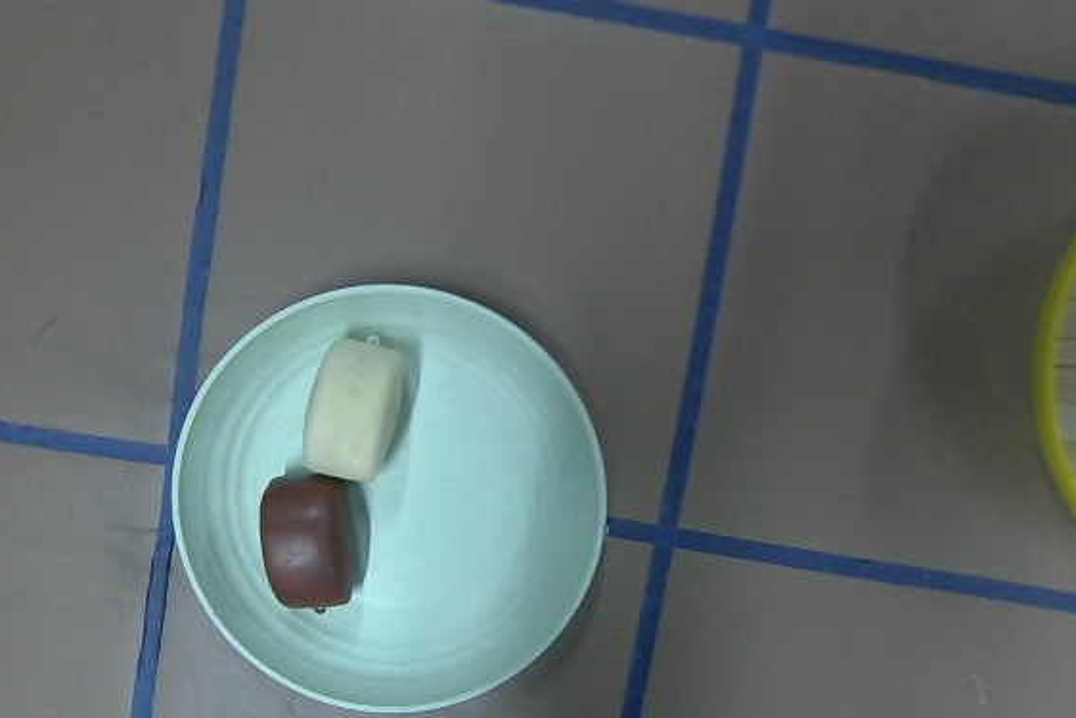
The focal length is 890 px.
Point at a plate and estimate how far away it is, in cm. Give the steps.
Location: (479, 516)
Opposite edges: (173, 498), (605, 498)
Apparent span = 605 − 173 = 432 px
Physical span ≈ 19.4 cm
Depth = focal length × physical span / apparent span = 890 × 19.4 / 432 = 40.0 cm
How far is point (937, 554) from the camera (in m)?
0.424
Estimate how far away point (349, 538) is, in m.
0.398
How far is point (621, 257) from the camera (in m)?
0.405
